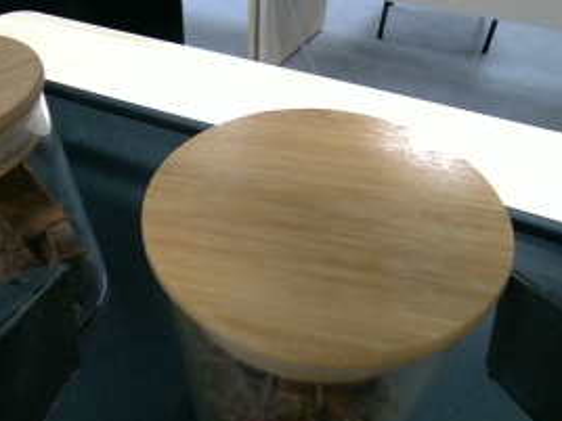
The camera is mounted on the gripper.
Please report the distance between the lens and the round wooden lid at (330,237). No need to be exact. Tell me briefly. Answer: I'd estimate 3 inches.
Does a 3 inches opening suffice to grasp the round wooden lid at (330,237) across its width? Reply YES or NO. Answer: YES
